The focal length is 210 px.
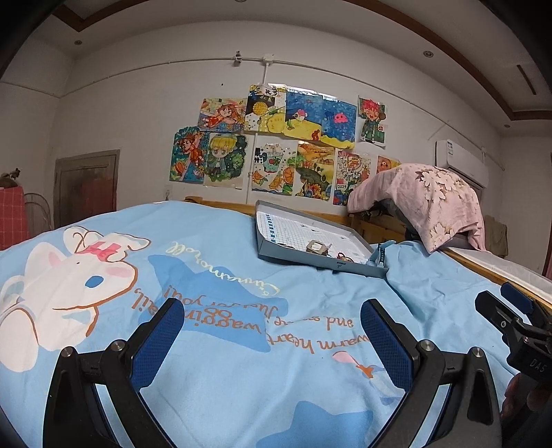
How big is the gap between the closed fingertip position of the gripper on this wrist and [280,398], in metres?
0.104

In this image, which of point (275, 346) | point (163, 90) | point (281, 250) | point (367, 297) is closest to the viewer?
point (275, 346)

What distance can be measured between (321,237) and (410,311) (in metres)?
0.345

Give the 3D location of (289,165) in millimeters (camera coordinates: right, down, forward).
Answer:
(105, -473, 1298)

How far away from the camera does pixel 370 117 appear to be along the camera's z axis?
48.68 inches

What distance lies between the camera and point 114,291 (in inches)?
7.15

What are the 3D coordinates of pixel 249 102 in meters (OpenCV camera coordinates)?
(-0.154, -0.903, 1.176)

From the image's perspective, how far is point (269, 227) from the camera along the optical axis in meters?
0.540

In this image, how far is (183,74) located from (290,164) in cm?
105.0

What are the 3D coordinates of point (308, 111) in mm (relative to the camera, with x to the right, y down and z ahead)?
(239, -854, 1213)

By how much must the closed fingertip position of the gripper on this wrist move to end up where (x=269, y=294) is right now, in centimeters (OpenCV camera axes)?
(-0.4, 5.0, 19.8)

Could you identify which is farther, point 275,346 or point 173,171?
point 173,171

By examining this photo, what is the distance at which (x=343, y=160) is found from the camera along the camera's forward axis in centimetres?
130.7

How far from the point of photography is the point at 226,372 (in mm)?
156

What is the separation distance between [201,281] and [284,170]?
1140 mm

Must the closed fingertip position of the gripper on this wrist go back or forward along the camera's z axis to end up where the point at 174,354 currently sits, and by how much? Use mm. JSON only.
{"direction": "forward", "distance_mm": 26}

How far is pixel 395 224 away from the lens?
0.958 m

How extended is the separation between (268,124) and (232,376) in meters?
1.373

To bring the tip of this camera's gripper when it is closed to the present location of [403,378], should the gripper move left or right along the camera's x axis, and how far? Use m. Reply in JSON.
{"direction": "right", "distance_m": 0.051}

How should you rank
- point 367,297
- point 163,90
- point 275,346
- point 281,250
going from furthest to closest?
point 163,90
point 281,250
point 367,297
point 275,346

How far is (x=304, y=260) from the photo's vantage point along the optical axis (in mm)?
441

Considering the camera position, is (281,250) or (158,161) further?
(158,161)

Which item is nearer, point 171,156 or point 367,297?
point 367,297

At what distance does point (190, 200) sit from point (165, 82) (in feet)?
3.148

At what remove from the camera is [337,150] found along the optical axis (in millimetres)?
1289

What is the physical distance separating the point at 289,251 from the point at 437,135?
1.905 m

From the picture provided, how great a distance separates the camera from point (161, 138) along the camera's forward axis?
118.8 centimetres
